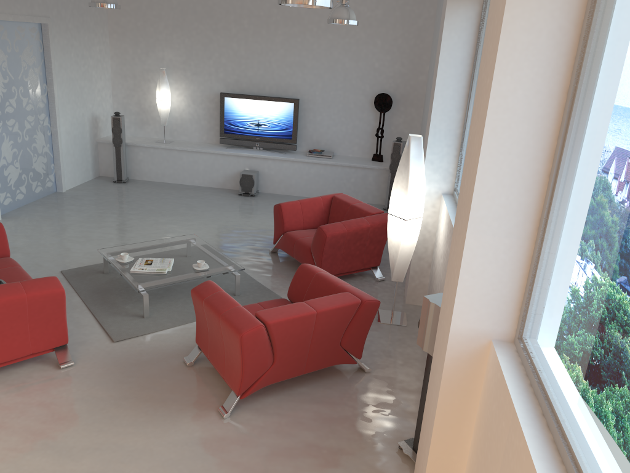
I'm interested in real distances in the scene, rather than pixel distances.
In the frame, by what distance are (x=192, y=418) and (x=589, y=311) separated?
2778 millimetres

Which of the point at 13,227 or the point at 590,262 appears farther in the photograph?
the point at 13,227

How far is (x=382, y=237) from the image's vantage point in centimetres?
607

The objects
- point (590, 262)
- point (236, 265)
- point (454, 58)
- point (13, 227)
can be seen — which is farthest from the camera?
point (13, 227)

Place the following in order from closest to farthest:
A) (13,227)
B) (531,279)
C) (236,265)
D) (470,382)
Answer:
(531,279), (470,382), (236,265), (13,227)

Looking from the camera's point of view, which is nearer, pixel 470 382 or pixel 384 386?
pixel 470 382

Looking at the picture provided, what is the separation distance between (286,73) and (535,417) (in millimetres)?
8077

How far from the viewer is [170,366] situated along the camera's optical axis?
4306 mm

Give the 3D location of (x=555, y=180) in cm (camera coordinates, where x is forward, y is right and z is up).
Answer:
(228, 100, 23)

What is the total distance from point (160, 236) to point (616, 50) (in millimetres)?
6025

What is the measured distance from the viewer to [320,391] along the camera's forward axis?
413 cm

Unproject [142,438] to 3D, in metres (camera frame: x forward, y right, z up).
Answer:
(3.52, -1.11, -1.30)

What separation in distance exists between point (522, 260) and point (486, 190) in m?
0.37

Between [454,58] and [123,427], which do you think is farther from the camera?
[454,58]

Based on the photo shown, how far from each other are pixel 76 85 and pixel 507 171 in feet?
26.5

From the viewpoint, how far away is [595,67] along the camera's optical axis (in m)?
2.01

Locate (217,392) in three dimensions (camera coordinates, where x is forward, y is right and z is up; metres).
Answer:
(4.04, -0.72, -1.15)

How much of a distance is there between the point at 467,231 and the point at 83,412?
287 cm

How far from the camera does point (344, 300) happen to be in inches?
155

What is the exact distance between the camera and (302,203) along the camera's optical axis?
21.3 feet

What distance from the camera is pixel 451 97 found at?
16.2 feet

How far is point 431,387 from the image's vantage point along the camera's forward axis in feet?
9.96

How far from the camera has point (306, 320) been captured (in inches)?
148
